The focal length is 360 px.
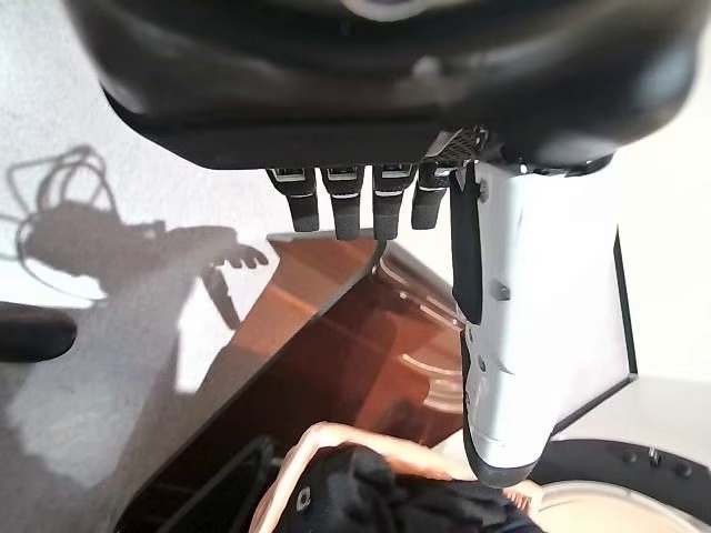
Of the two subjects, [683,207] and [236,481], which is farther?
[683,207]

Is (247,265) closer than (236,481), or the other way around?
(236,481)

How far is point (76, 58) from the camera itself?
444 millimetres

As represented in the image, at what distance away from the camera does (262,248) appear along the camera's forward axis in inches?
22.19

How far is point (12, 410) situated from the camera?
394 millimetres

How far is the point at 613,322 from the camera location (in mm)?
1250

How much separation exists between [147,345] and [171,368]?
0.141 feet

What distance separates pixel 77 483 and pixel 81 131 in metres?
0.420

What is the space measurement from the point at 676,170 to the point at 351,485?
4.430 feet

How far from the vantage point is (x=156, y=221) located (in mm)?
479

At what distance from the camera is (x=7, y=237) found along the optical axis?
0.399m

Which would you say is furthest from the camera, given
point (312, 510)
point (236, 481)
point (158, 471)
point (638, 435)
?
point (638, 435)

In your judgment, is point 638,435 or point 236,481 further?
point 638,435

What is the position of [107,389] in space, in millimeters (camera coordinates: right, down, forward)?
(-315, 158, 438)

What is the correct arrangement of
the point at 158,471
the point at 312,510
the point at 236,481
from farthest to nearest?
the point at 158,471 → the point at 236,481 → the point at 312,510

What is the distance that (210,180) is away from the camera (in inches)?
20.61

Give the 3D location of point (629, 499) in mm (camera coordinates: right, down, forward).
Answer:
(249, 225, 336)

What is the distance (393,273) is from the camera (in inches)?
11.44

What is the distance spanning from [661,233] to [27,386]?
1.534m

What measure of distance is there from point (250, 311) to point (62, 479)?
281 millimetres

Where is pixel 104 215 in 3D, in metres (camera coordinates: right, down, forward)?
(-0.325, -0.055, 0.448)

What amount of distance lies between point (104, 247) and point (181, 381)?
19.8 cm

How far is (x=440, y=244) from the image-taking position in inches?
32.75
